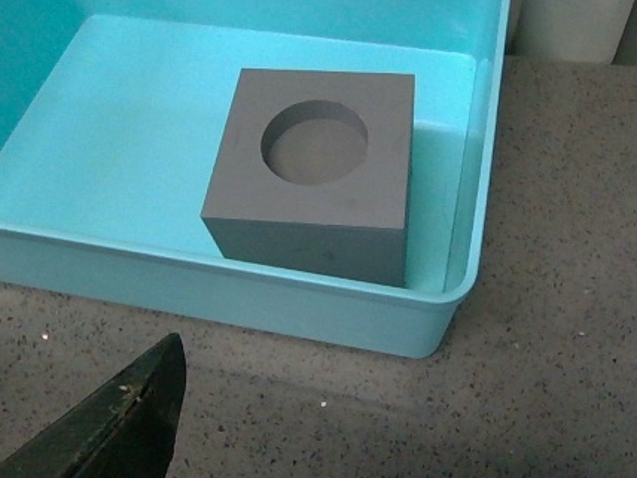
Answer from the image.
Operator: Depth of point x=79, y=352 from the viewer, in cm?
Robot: Around 33.0 cm.
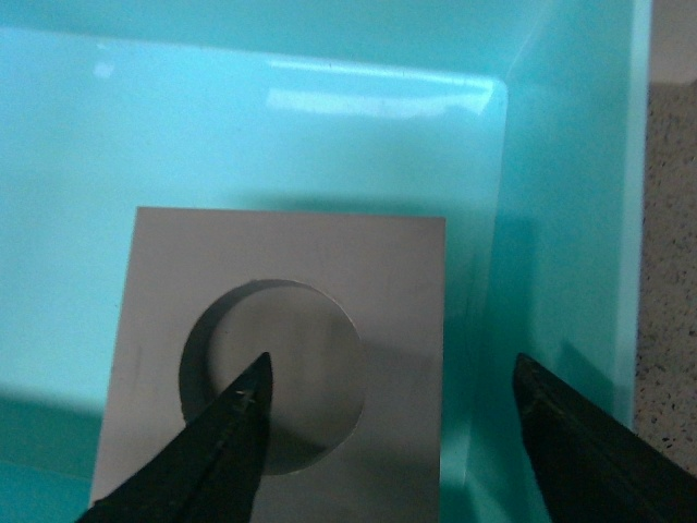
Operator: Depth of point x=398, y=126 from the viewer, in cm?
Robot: Around 21.1 cm.
